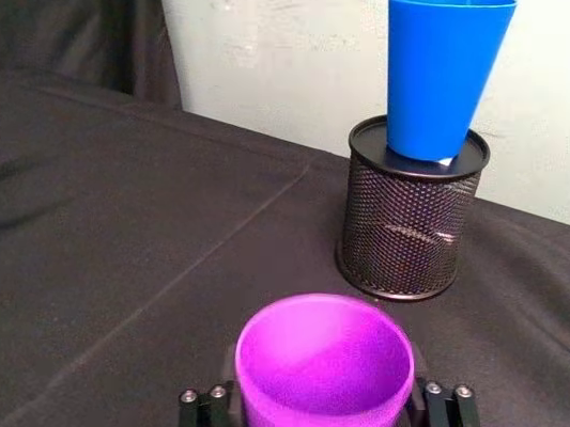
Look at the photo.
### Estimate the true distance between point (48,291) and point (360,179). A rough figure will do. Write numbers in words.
Two hundred twenty-three millimetres.

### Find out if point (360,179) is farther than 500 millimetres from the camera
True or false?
False.

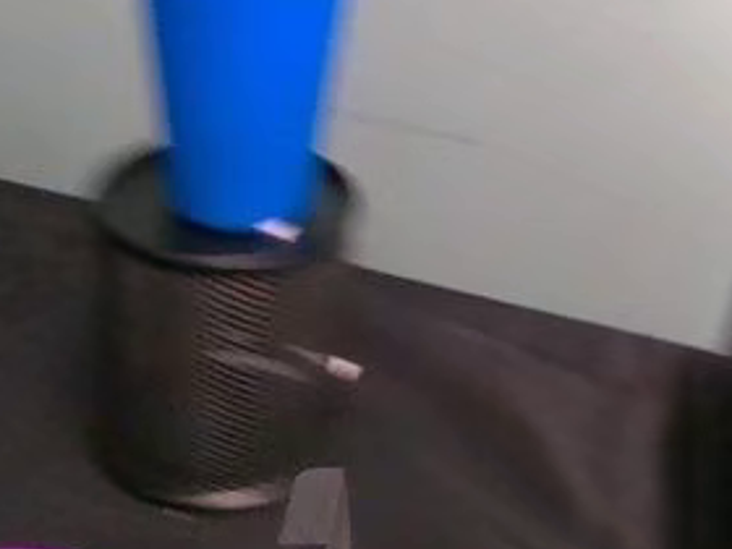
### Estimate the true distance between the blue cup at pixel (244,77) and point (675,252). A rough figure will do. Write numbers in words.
Five hundred four millimetres.

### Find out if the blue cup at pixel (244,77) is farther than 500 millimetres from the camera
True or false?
False.

